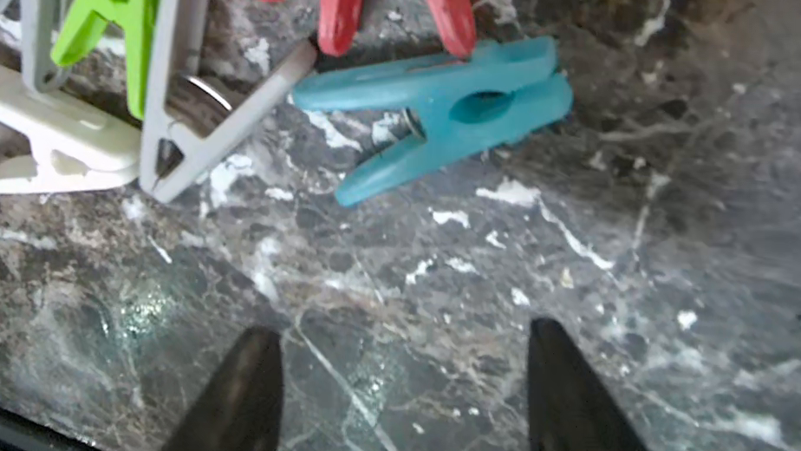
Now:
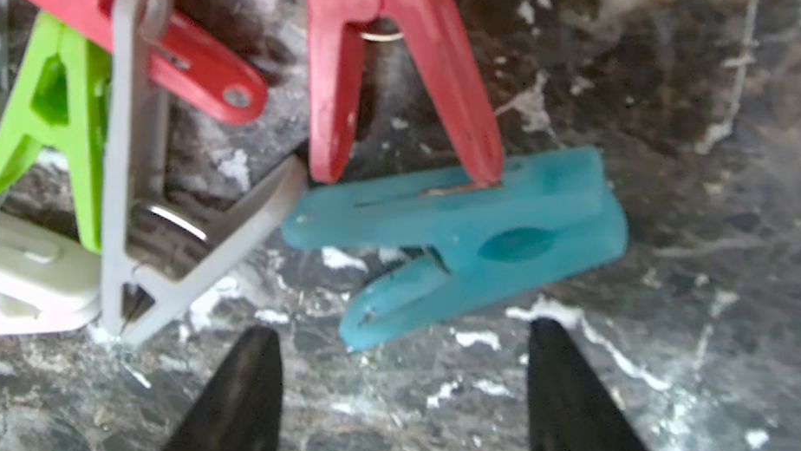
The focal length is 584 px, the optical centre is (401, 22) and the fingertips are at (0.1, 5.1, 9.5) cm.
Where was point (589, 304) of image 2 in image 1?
[545, 184]
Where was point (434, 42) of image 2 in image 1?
out of view
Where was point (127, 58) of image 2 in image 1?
out of view
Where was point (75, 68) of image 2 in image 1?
out of view
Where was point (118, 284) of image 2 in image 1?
[155, 140]
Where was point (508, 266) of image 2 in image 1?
[473, 128]
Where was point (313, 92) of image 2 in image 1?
out of view
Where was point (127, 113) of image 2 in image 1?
out of view
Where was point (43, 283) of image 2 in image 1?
[93, 144]
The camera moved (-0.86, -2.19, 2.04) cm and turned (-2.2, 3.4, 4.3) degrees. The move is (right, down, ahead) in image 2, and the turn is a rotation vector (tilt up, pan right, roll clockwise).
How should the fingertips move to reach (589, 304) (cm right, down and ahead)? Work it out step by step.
In image 1: (545, 184)
Lens distortion: small
With the camera's turn undone = (545, 184) rotated by (2.2, -3.4, -4.3) degrees = (518, 148)
Parallax in y = 148 - 304 = -156 px
Pixels from centre = 148 - 22 = 126 px
Depth = (focal length × move down - pixels from centre × move ahead) / parallax = (584 × (-2.19) - 126 × 2.04) / (-156) = (-1278.96 - 257.04) / (-156) = -1536 / (-156) = 9.8 cm
Right of the camera ≈ 3.2 cm
Down from the camera ≈ 4.4 cm
Offset = (right, down, depth) - fingertips = (3.2, 4.4, 9.8) - (0.1, 5.1, 9.5) = (3.1, -0.7, 0.3) cm
Between the fingers? maybe
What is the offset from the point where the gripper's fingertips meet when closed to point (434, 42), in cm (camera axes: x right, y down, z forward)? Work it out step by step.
In image 1: out of view, so can't triangulate
Depth by eye ≈ 8.2 cm
Right of the camera = (x - centre x) × depth / focal length = (434 - 401) × 8.2 / 584 = 0.5 cm
Down from the camera = (y - centre y) × depth / focal length = (42 - 22) × 8.2 / 584 = 0.3 cm
Offset = (right, down, depth) - fingertips = (0.5, 0.3, 8.2) - (0.1, 5.1, 9.5) = (0.4, -4.8, -1.3) cm
Between the fingers? no
